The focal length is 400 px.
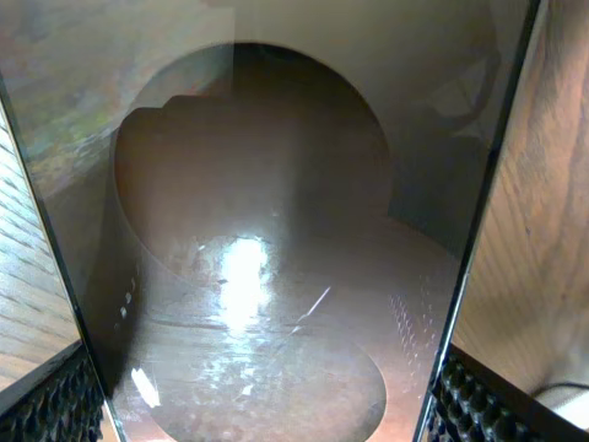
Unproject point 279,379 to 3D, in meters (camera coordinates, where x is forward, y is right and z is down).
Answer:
(0.089, -0.004, 0.036)

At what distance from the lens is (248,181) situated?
2.71 inches

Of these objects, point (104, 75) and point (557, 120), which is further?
point (557, 120)

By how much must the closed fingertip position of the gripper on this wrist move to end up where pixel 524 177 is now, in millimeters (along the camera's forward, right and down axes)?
(53, 89, -50)

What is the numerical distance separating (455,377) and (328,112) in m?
0.061

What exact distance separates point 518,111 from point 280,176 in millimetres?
92

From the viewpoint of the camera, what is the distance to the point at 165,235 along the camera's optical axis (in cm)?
7.3

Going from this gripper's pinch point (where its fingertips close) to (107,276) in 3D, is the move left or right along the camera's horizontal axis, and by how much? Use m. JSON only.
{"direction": "left", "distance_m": 0.031}

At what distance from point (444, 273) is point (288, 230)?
0.032 meters

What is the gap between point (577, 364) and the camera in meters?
0.387

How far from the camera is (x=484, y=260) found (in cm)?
17.9

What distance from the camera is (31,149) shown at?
2.59 inches

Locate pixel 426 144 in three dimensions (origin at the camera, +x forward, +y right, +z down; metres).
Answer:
(0.068, 0.022, -0.013)

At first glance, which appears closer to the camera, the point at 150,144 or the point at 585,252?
the point at 150,144

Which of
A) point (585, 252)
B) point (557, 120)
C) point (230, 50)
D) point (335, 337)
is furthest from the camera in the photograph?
point (585, 252)

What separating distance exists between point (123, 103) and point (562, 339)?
35.0cm

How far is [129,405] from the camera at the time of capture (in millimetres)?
94

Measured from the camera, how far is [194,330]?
82 mm

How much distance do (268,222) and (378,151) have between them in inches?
0.90

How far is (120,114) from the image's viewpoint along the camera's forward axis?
0.208 feet

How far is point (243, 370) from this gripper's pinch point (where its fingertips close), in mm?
9

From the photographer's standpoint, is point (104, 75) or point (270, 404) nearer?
point (104, 75)

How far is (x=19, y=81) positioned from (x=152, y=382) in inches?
2.63

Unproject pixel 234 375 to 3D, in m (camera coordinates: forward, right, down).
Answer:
(0.088, -0.013, 0.034)

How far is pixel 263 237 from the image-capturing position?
0.241ft

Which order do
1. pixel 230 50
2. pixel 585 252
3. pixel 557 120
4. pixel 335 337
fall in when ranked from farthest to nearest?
pixel 585 252 → pixel 557 120 → pixel 335 337 → pixel 230 50

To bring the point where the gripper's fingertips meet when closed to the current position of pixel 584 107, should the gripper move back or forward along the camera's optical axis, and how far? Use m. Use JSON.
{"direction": "forward", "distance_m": 0.038}
